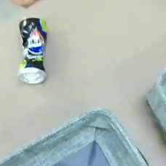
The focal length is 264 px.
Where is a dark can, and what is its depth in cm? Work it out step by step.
Pixel: (31, 51)
Endpoints: (31, 84), (33, 17)
Span in pixels = sqrt((33 - 31)**2 + (84 - 17)**2) = 67 px
Real span ~ 12.0 cm
Depth = focal length * real span / span in pixels = 264 * 12.0 / 67 = 47.3 cm
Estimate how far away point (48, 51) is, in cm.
48.2
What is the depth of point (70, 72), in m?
0.469
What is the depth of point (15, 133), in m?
0.457
